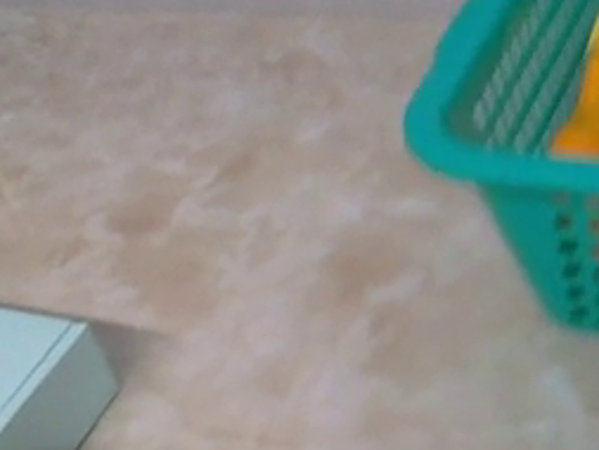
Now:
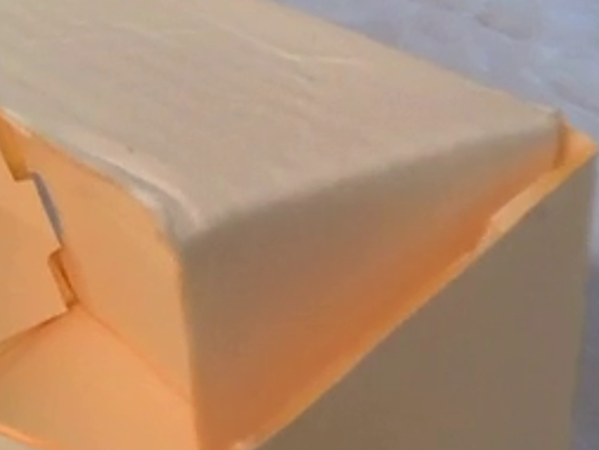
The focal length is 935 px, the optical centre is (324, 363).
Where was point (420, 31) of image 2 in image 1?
out of view
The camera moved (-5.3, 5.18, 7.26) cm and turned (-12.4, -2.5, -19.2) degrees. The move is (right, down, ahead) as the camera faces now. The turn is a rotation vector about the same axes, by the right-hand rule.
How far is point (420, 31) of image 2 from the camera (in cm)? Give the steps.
Match in image 1: out of view, so can't triangulate
Estimated depth ≈ 28.4 cm
